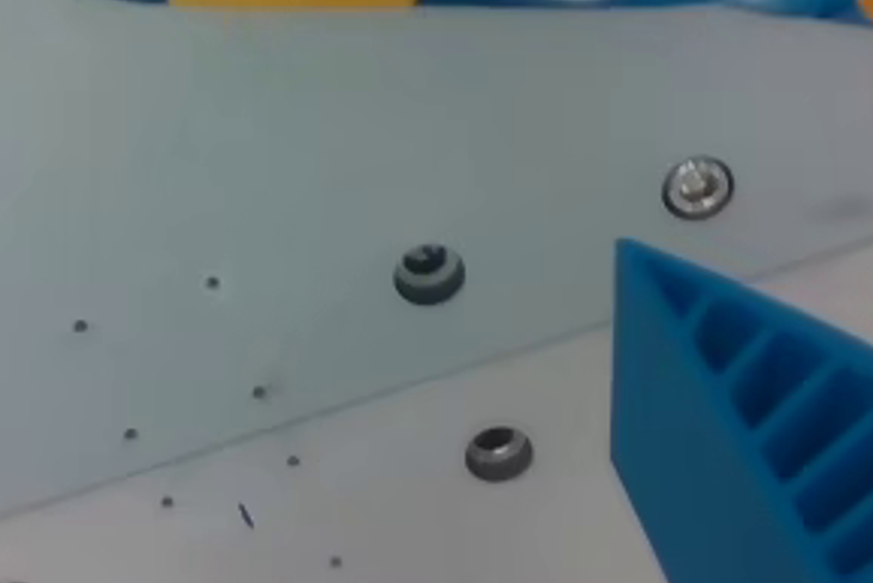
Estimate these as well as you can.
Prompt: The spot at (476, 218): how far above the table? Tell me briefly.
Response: Measured up from the table, the spot at (476, 218) is at 0.0 centimeters.

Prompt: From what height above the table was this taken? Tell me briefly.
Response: The lens's height over the table is 40.3 centimeters.

